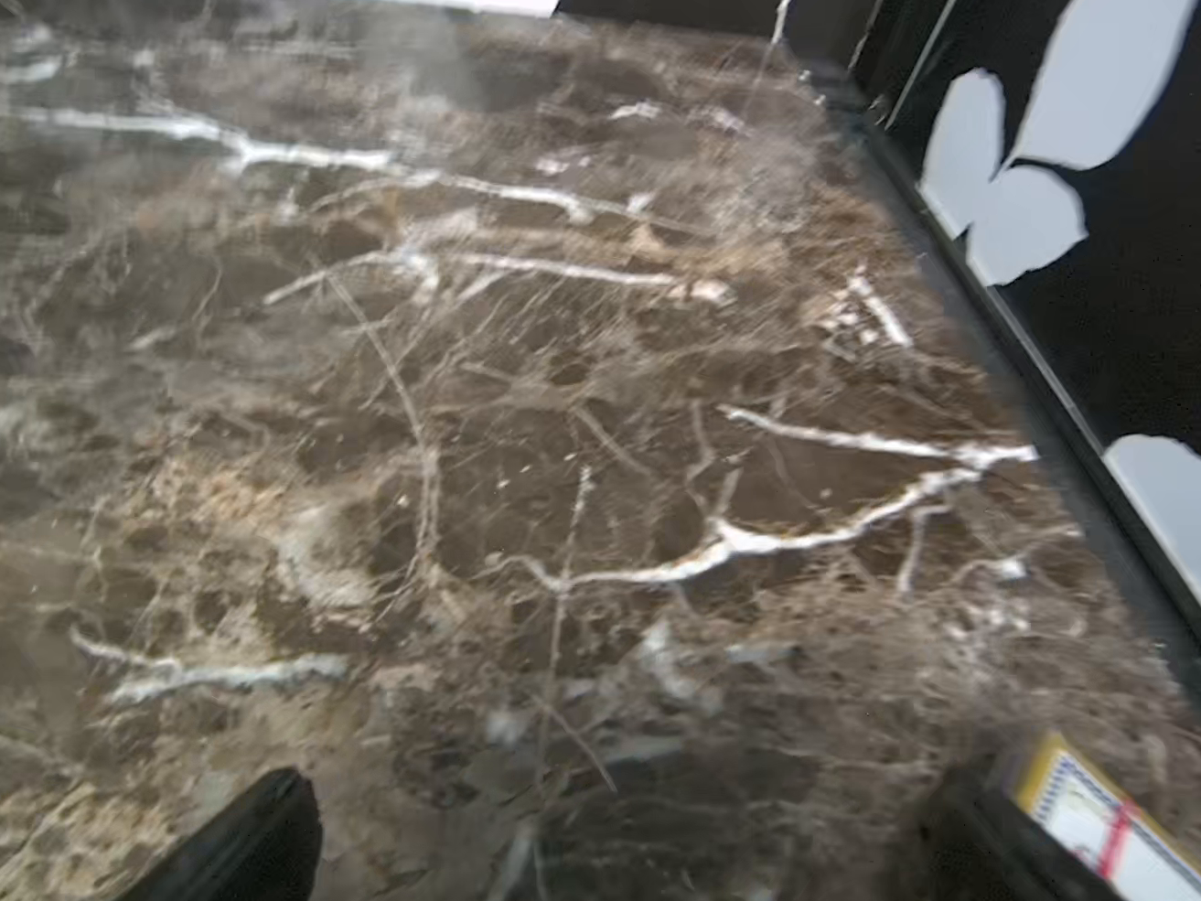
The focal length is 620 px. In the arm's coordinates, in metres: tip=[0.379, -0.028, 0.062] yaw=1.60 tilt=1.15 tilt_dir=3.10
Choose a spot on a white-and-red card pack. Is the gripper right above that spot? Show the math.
White-and-red card pack: pixel (1139, 856)
Spot straight below the gripper: (578, 843)
Error right in the picture ~ 0.119 m
Error up in the picture ~ -0.001 m
Picture right, in the arm's axes = (cos(yaw), sin(yaw)) = (cos(1.60), sin(1.60)) = (-0.029, 1.000)
Picture up, in the arm's axes = (-sin(yaw), cos(yaw)) = (-1.000, -0.029)
Move = error right * picture right + error up * picture up = 0.119 * (-0.029, 1.000) + (-0.001) * (-1.000, -0.029) = (-0.002, 0.119) m
Goal = tip + move = (0.379, -0.028) + (-0.002, 0.119) = (0.377, 0.091) m
Length of the move = sqrt((-0.002)**2 + 0.119**2) = 0.119 m
Lined up (within 0.02 m)? 0.119 >= 0.02, so no
